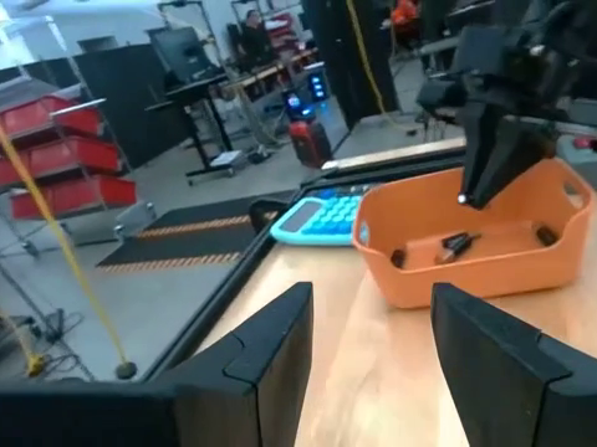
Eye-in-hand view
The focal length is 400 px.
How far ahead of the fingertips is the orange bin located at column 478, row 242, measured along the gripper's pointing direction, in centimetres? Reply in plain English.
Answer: For the fingertips to be even with the orange bin located at column 478, row 242, the arm must advance 31.3 cm.
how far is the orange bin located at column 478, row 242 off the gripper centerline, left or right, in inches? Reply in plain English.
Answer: Lining my fingers up with the orange bin located at column 478, row 242 takes a sideways move of 5.3 in to the right.
